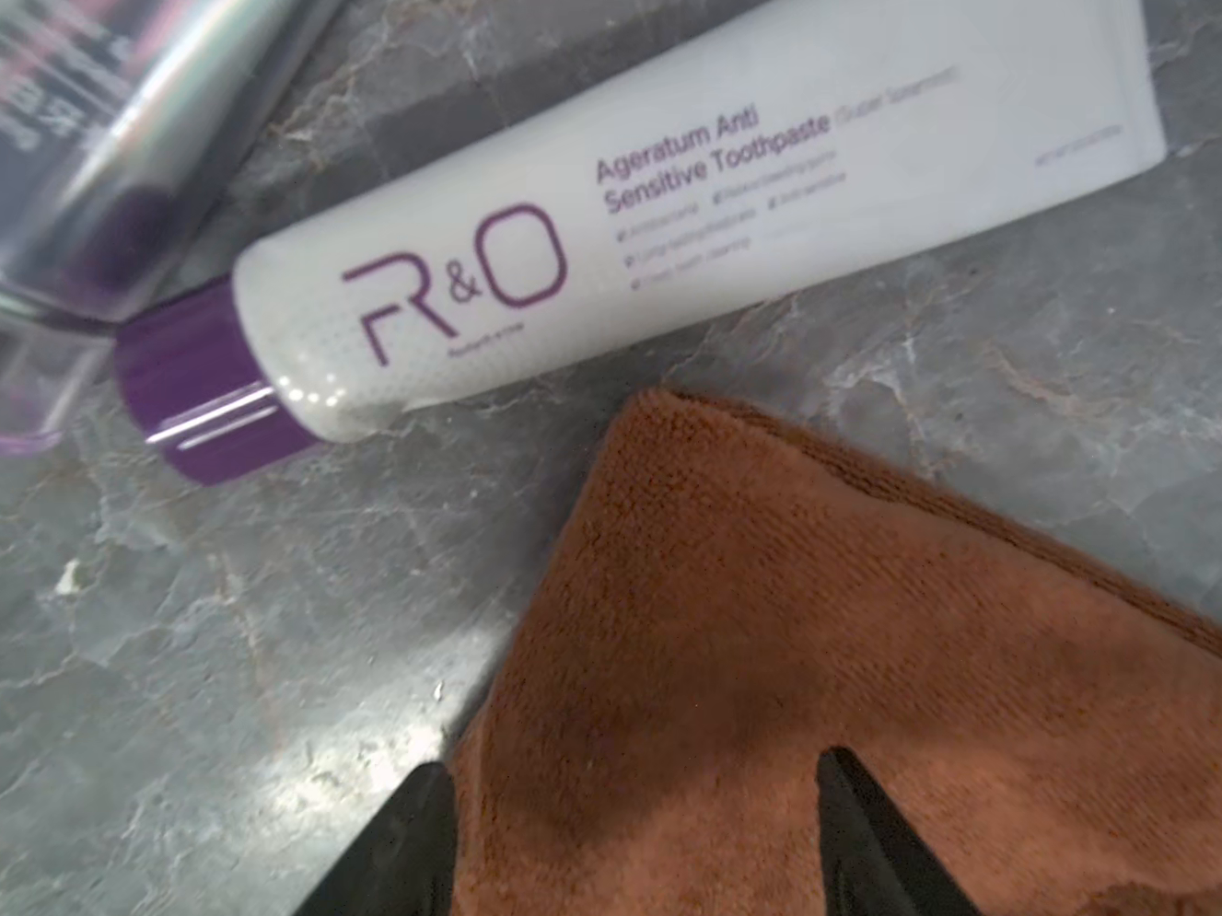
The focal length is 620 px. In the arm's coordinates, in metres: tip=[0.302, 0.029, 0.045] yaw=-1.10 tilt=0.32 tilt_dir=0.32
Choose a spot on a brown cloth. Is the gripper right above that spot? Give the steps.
Brown cloth: at (782, 605)
Where the gripper would land: (628, 727)
Offset right in the picture ≈ 0.028 m
Offset up in the picture ≈ 0.023 m
Picture right, in the arm's axes = (cos(yaw), sin(yaw)) = (cos(-1.10), sin(-1.10)) = (0.454, -0.891)
Picture up, in the arm's axes = (-sin(yaw), cos(yaw)) = (0.891, 0.454)
Move = offset right · picture right + offset up · picture up = 0.028 · (0.454, -0.891) + 0.023 · (0.891, 0.454) = (0.033, -0.015) m
Goal = tip + move = (0.302, 0.029) + (0.033, -0.015) = (0.335, 0.014) m
Length of the move = √(0.033² + (-0.015)²) = 0.036 m
Lined up (within 0.02 m)? 0.036 ≥ 0.02, so no
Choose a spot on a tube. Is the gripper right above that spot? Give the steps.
Tube: at (923, 98)
Where the gripper would land: (628, 727)
Offset right in the picture ≈ 0.043 m
Offset up in the picture ≈ 0.102 m
Picture right, in the arm's axes = (cos(yaw), sin(yaw)) = (cos(-1.10), sin(-1.10)) = (0.454, -0.891)
Picture up, in the arm's axes = (-sin(yaw), cos(yaw)) = (0.891, 0.454)
Move = offset right · picture right + offset up · picture up = 0.043 · (0.454, -0.891) + 0.102 · (0.891, 0.454) = (0.110, 0.008) m
Goal = tip + move = (0.302, 0.029) + (0.110, 0.008) = (0.412, 0.037) m
Length of the move = √(0.110² + 0.008²) = 0.110 m
Lined up (within 0.02 m)? 0.110 ≥ 0.02, so no
